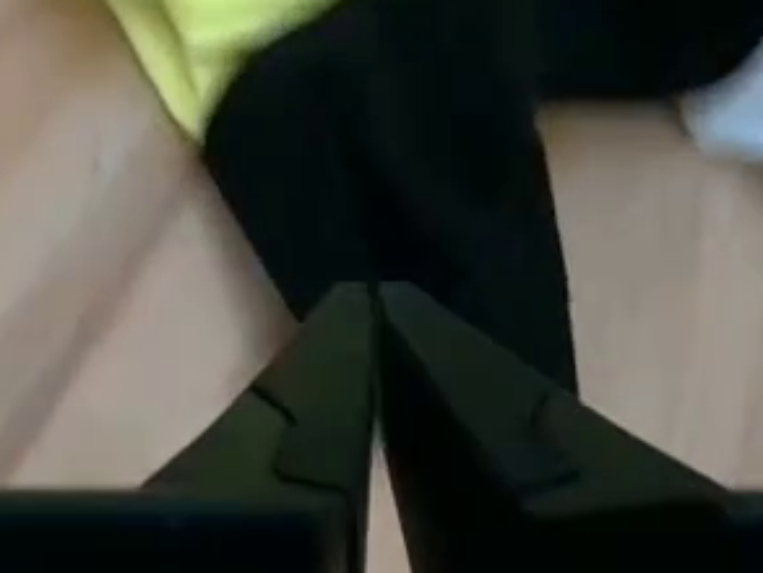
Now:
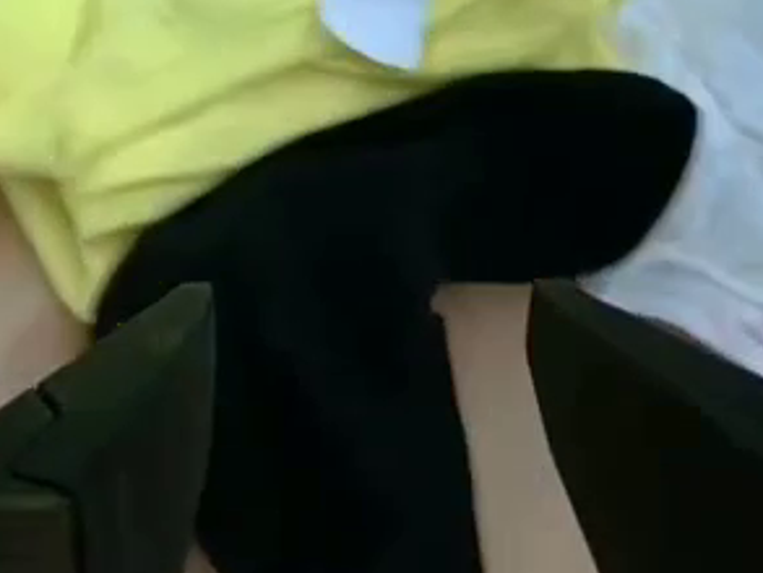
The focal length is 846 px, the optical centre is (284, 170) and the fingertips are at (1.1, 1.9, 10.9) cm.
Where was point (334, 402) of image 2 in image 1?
[437, 202]
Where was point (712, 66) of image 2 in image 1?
out of view
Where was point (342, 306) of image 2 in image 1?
[447, 116]
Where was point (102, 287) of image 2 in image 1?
[212, 106]
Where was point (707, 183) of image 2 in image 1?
out of view
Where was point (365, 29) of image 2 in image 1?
out of view
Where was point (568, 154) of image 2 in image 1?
out of view
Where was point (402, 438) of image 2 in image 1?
[501, 237]
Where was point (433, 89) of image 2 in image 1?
out of view
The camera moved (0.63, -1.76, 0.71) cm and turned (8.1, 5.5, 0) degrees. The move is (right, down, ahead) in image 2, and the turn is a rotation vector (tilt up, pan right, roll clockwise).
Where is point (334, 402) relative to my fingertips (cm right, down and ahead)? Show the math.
Same point in image 1: (437, 202)
Lens distortion: small
Without the rotation = (437, 202) rotated by (-8.1, -5.5, 0) degrees = (356, 322)
Parallax in y = 322 - 402 = -80 px
Pixels from centre = 322 - 170 = 152 px
Depth = (focal length · move down - pixels from centre · move ahead) / parallax = (846 · (-1.76) - 152 · 0.71) / (-80) = (-1488.96 - 107.92) / (-80) = -1596.88 / (-80) = 20.0 cm
Right of the camera = (x - centre x) · depth / focal length = (334 - 284) · 20.0 / 846 = 1.2 cm
Down from the camera = (y - centre y) · depth / focal length = (402 - 170) · 20.0 / 846 = 5.5 cm
Offset = (right, down, depth) - fingertips = (1.2, 5.5, 20.0) - (1.1, 1.9, 10.9) = (0.1, 3.6, 9.1) cm
Between the fingers? no
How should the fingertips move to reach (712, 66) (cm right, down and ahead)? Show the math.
Same point in image 1: out of view, so can't triangulate
Depth by eye ≈ 31.5 cm
Right of the camera = (x - centre x) · depth / focal length = (712 - 284) · 31.5 / 846 = 15.9 cm
Down from the camera = (y - centre y) · depth / focal length = (66 - 170) · 31.5 / 846 = -3.9 cm
Offset = (right, down, depth) - fingertips = (15.9, -3.9, 31.5) - (1.1, 1.9, 10.9) = (14.8, -5.8, 20.6) cm
Between the fingers? no
